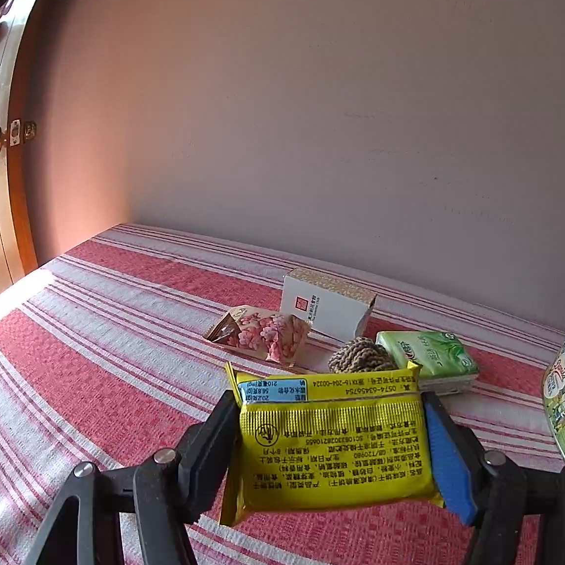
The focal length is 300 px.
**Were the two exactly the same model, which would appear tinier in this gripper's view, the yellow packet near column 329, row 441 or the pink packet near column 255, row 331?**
The pink packet.

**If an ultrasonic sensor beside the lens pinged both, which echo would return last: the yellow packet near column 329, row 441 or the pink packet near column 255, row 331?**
The pink packet.

